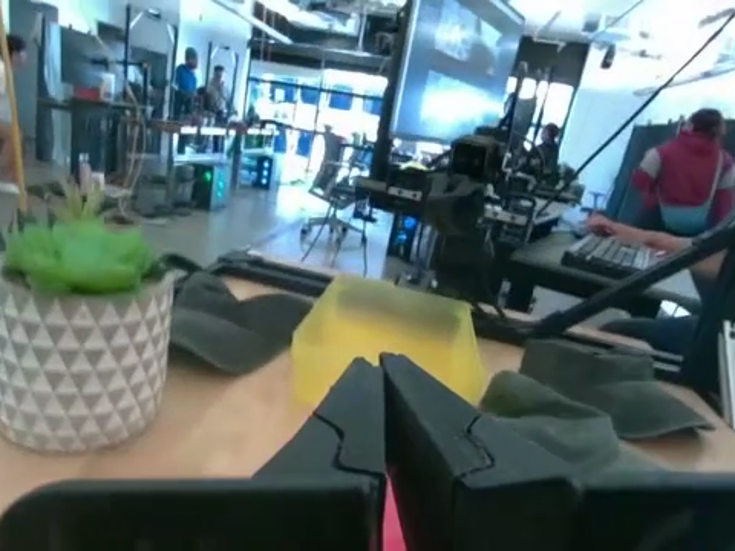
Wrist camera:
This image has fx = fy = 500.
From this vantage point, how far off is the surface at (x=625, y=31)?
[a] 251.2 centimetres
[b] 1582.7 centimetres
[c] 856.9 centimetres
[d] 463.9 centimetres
d

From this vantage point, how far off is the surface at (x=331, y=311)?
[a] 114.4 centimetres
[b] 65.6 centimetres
b

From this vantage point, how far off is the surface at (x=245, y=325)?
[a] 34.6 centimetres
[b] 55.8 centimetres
b

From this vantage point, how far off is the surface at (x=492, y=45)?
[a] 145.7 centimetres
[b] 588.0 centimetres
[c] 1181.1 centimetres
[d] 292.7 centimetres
a

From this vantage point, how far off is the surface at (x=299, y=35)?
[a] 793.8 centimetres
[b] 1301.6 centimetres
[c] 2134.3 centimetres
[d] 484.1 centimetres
d

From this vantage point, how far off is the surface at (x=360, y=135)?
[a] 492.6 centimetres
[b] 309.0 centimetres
a

